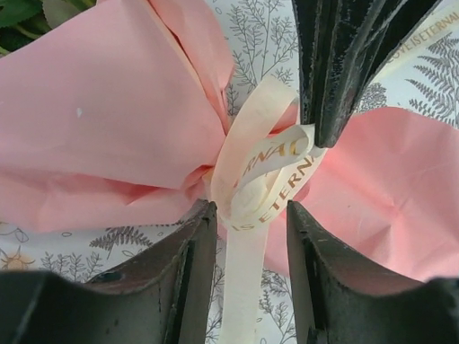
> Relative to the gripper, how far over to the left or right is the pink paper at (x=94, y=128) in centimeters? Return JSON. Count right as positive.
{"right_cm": -7.3}
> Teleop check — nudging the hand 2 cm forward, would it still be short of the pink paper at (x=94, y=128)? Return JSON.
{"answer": true}
